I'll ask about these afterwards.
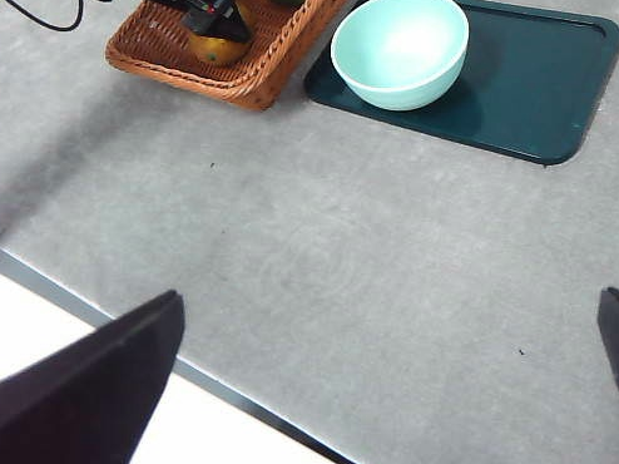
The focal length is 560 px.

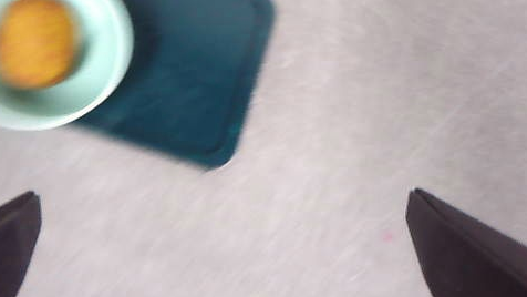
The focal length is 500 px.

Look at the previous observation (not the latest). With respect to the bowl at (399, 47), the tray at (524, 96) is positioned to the right in the frame.
